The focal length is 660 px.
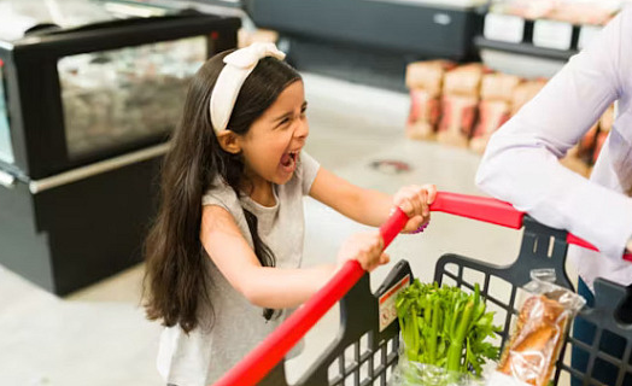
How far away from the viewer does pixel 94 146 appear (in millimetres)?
2860

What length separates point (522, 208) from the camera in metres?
1.00

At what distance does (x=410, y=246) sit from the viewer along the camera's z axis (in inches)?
45.6

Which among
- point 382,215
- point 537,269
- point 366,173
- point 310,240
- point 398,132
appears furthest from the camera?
point 398,132

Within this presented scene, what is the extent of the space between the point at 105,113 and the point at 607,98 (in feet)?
7.95

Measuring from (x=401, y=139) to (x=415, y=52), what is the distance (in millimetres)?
655

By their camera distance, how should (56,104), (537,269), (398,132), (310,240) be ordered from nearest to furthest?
1. (537,269)
2. (56,104)
3. (310,240)
4. (398,132)

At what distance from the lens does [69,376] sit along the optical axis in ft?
7.80

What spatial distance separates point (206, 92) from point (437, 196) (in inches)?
18.9

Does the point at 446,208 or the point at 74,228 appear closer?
the point at 446,208

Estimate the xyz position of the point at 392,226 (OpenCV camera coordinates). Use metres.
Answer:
(0.12, 0.05, 1.03)

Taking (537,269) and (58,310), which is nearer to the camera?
(537,269)

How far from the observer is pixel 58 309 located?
108 inches

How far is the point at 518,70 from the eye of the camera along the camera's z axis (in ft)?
14.5

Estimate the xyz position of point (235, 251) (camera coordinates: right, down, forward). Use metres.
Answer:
(-0.14, 0.10, 1.17)

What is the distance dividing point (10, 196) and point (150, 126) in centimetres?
71

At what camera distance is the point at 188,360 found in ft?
4.68

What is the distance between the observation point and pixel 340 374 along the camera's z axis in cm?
92

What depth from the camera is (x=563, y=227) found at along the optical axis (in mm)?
974

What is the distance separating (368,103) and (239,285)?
4.55 meters

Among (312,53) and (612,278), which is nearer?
(612,278)

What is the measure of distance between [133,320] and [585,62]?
2.15m

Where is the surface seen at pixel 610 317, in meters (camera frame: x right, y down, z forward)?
(0.43, 0.18, 0.95)
